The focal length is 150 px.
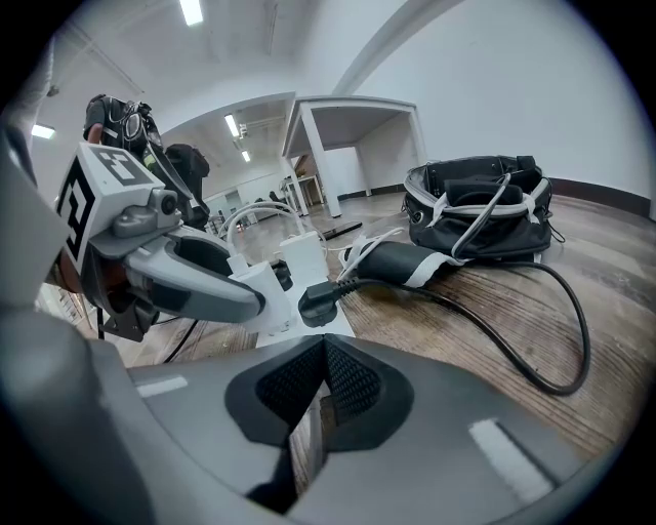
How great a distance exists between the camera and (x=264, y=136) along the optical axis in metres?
4.419

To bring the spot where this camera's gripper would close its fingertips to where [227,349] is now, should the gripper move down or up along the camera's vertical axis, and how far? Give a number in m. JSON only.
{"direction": "down", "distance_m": 0.061}

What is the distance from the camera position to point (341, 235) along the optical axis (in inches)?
20.86

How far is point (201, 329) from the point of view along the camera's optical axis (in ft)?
0.688

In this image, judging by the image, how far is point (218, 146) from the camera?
13.587 ft

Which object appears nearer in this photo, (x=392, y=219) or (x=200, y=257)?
(x=200, y=257)

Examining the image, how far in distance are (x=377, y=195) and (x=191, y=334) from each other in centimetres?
196.7

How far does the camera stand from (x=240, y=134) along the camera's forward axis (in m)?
3.570

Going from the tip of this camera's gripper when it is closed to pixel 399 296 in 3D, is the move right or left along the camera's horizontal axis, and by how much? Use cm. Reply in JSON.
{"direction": "right", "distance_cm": 9.6}

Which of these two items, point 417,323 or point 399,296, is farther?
point 399,296

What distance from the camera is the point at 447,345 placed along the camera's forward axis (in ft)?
0.339

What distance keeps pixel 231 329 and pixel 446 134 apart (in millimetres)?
1591

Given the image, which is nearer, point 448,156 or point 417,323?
point 417,323

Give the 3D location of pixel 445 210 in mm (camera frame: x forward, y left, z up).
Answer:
(183, -168, 70)

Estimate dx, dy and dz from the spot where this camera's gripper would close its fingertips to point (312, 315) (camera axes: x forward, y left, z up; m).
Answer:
(0.026, 0.007, 0.003)

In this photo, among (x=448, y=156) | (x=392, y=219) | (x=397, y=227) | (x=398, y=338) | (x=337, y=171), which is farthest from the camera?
(x=337, y=171)

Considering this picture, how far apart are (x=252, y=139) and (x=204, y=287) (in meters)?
6.442

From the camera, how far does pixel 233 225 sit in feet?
0.391

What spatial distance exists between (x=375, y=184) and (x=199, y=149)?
587.1 centimetres

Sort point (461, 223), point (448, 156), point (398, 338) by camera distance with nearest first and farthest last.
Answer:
point (398, 338) < point (461, 223) < point (448, 156)

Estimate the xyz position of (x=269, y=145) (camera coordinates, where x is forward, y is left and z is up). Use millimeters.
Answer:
(4826, 2188, 4300)

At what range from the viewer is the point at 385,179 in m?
1.643

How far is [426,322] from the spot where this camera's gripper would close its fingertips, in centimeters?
11.0

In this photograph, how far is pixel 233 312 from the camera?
3.69 inches

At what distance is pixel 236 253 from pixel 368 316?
14.8 cm

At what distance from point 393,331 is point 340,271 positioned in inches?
6.39

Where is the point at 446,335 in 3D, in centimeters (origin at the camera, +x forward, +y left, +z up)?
(11.1, -10.8, -6.9)
